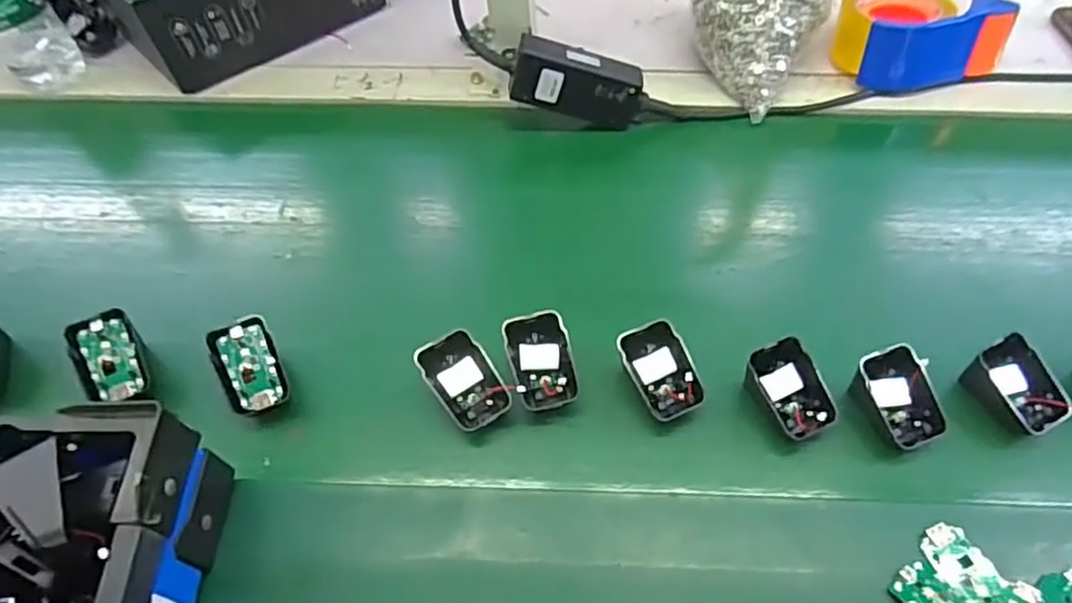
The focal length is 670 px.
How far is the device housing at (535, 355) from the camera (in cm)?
48.8
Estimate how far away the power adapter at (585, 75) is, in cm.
61.0
